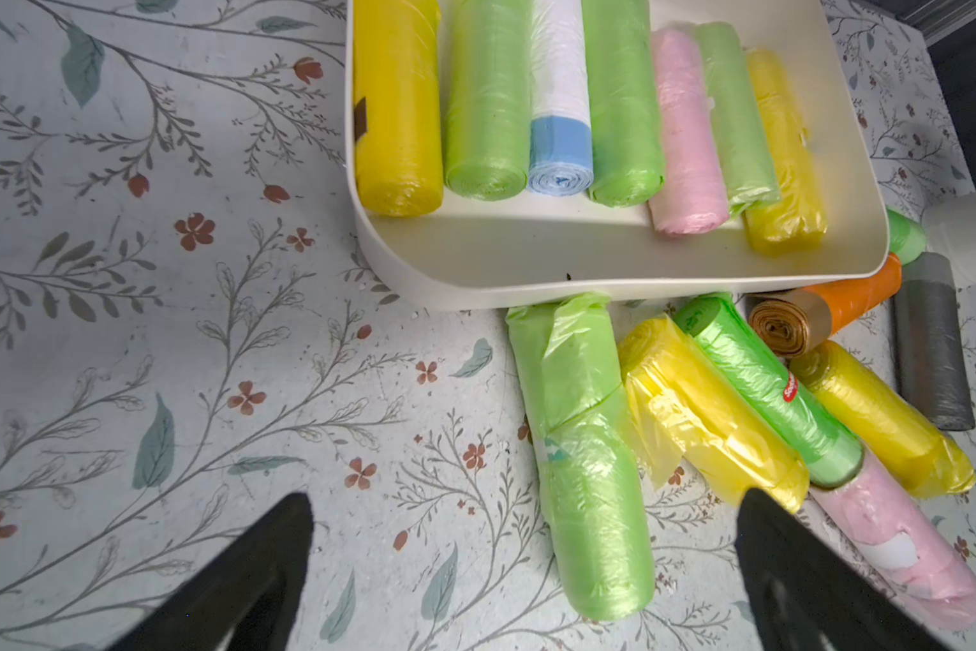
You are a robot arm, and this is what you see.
From the camera's perspective, is 'to the left of the pale green trash-bag roll at column 562, row 337' a wrong description of where the light green roll at column 745, row 156 is?
1) yes
2) no
1

If the pale green trash-bag roll at column 562, row 337 is nudged a bit to the right in the camera view, does the horizontal gap between it and the light green roll at column 745, row 156 shrink?
1) yes
2) no
1

